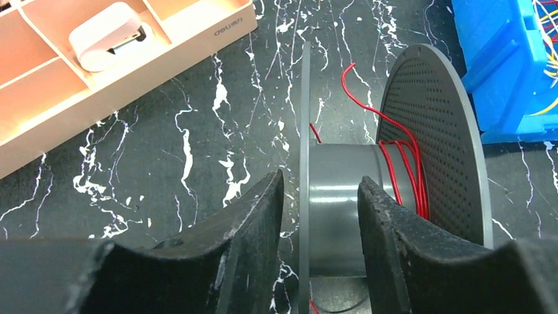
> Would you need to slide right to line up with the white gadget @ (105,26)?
No.
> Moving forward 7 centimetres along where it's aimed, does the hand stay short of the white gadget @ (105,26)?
Yes.
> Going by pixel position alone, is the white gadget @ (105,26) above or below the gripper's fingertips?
Above.
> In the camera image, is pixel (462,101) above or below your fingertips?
Above.
